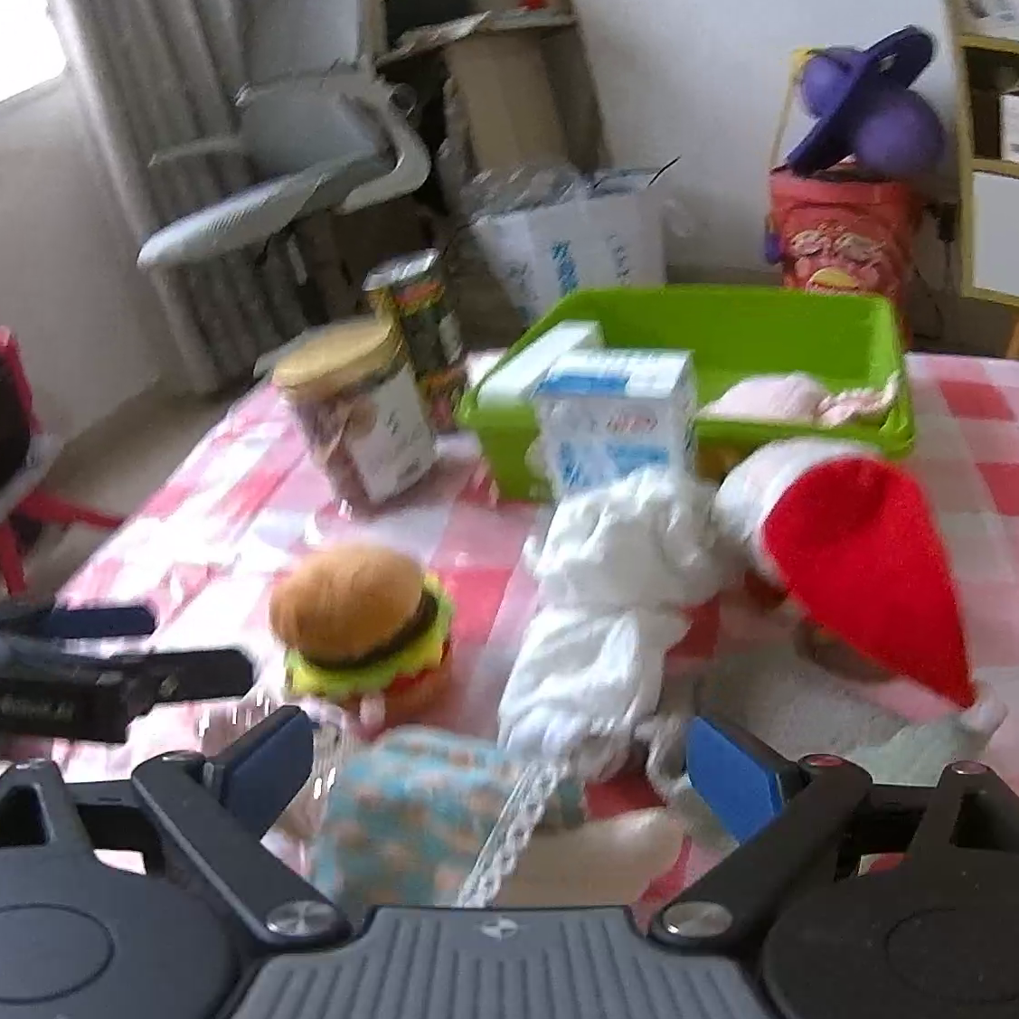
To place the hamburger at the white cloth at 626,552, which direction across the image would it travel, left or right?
right
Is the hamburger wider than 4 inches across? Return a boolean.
False
